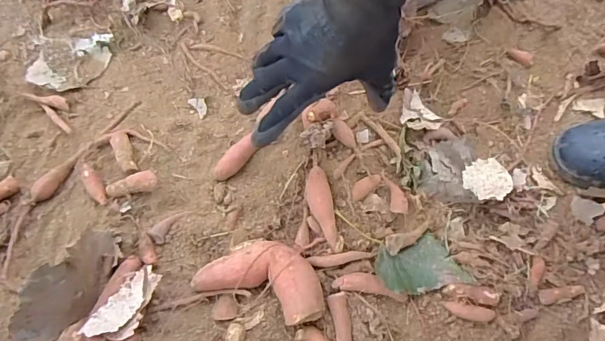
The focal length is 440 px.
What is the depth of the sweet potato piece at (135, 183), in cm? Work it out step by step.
Endpoints: (105, 188), (157, 180)
Actual size ≈ 5.6 cm
Size in the image = √((157 - 105)² + (188 - 180)²) = 53 px
Distance from the camera = focal length × actual size / size in the image = 440 × 5.6 / 53 = 46.5 cm
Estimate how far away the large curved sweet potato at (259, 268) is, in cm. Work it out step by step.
Endpoints: (202, 267), (323, 313)
Actual size ≈ 11.7 cm
Size in the image = √((323 - 202)² + (313 - 267)²) = 129 px
Distance from the camera = focal length × actual size / size in the image = 440 × 11.7 / 129 = 39.9 cm
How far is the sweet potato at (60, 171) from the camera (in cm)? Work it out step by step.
Endpoints: (88, 143), (31, 200)
Actual size ≈ 9.0 cm
Size in the image = √((88 - 31)² + (200 - 143)²) = 81 px
Distance from the camera = focal length × actual size / size in the image = 440 × 9.0 / 81 = 48.9 cm
